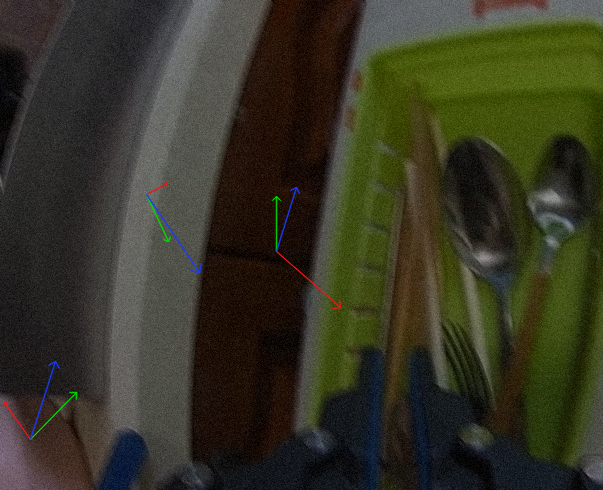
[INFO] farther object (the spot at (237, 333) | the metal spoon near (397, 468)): spot at (237, 333)
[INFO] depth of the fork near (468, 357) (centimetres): 15.9
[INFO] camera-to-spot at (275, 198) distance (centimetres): 29.8
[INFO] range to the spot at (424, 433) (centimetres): 7.6
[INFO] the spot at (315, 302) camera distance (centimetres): 24.6
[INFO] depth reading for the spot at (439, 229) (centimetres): 18.4
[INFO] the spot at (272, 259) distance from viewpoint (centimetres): 30.0
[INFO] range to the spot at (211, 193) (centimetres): 23.4
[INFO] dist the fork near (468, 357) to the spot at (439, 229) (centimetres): 6.4
